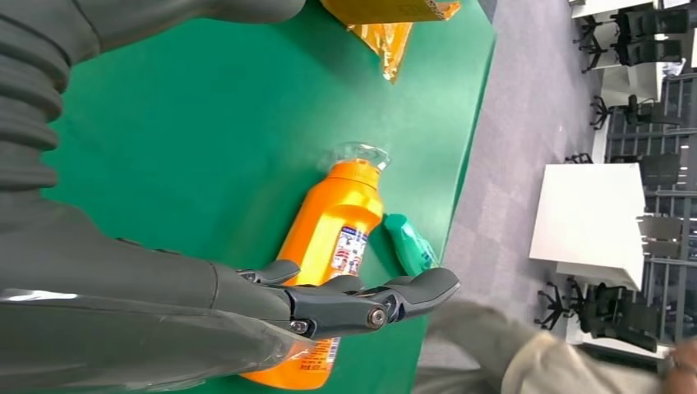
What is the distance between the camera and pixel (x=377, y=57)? 0.489 m
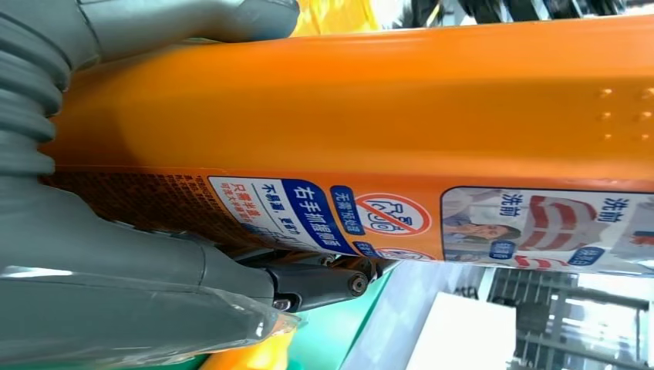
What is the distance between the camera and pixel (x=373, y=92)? 0.074 m
